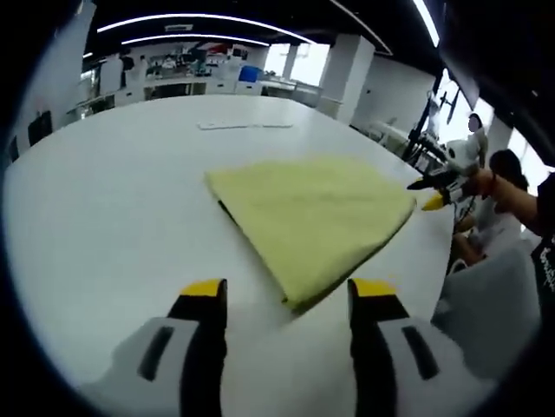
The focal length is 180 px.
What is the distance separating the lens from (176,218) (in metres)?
0.187

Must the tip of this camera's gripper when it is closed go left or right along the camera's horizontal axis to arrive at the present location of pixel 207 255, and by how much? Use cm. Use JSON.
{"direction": "left", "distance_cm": 7.5}

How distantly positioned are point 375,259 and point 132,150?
1.575ft

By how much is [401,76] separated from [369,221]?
538.7 centimetres

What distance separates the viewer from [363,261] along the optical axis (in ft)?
0.676

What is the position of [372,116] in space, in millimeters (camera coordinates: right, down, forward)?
(2409, -2478, 4278)

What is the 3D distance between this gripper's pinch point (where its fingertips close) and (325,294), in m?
0.069

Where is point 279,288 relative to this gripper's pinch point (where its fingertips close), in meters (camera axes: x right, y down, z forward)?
(-0.003, 0.027, 0.035)

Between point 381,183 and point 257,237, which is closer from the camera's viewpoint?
point 257,237

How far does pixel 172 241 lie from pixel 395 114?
528.4cm

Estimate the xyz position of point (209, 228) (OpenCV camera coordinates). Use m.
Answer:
(-0.085, 0.025, 0.191)

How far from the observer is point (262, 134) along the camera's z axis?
1.488ft

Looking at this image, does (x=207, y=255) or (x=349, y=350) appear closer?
(x=349, y=350)

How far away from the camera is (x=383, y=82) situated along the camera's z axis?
11.994 feet

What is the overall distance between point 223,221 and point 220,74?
2.561 m

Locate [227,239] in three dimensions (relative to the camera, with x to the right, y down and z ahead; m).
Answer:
(-0.062, 0.036, 0.188)

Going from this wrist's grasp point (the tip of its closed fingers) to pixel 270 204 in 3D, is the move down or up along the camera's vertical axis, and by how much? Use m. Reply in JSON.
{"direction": "up", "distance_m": 0.052}

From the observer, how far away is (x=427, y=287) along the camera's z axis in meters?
0.188

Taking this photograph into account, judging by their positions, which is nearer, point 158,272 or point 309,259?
point 158,272

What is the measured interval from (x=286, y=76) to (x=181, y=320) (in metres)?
7.073

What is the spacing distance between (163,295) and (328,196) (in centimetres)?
25.9

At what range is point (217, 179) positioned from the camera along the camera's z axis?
0.836ft

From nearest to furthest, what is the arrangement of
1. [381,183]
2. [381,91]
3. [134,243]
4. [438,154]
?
1. [134,243]
2. [381,183]
3. [438,154]
4. [381,91]

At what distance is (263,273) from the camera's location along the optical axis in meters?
0.168

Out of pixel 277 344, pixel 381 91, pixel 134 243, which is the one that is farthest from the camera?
pixel 381 91

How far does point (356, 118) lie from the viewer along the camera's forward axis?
465.5cm

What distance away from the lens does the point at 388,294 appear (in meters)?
0.087
